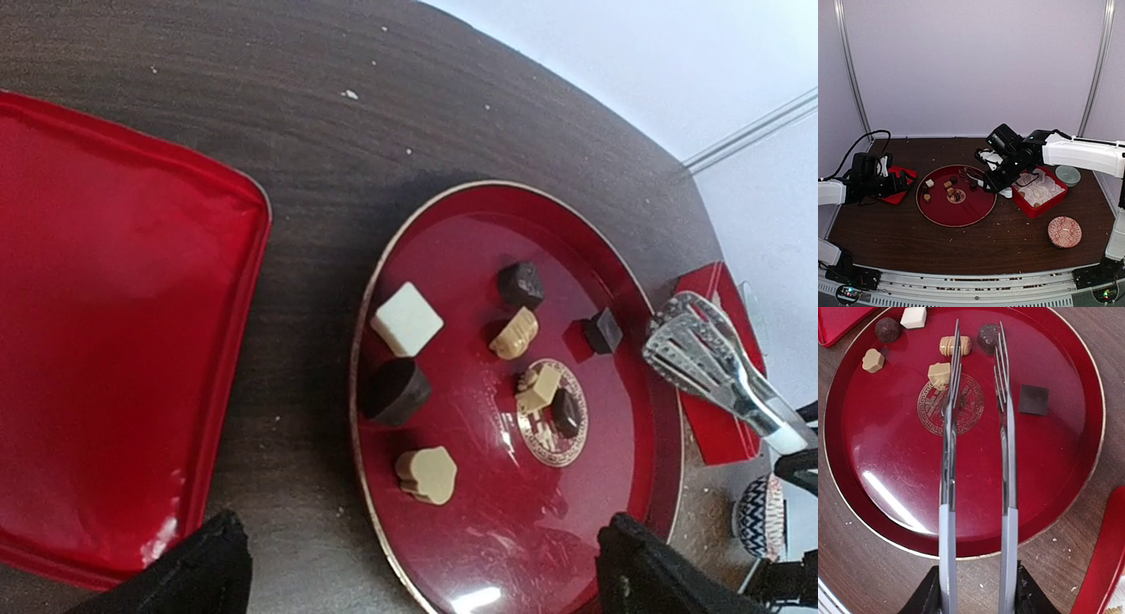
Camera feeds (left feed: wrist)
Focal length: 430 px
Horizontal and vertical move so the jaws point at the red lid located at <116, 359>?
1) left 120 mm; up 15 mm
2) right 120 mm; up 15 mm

1) left 120 mm; up 15 mm

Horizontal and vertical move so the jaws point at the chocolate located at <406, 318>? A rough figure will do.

left 8 mm; up 4 mm

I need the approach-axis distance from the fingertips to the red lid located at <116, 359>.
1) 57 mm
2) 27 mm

1) 57 mm

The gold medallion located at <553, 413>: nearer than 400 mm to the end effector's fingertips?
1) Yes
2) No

1) Yes

